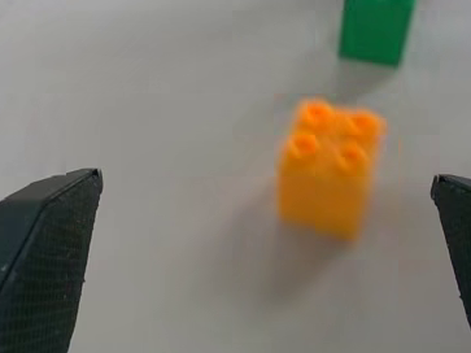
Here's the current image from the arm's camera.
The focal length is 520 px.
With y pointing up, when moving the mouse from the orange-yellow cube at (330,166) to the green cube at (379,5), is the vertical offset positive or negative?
Positive.

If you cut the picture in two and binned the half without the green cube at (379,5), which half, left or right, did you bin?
Left.

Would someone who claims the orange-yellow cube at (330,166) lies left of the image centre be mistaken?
Yes.

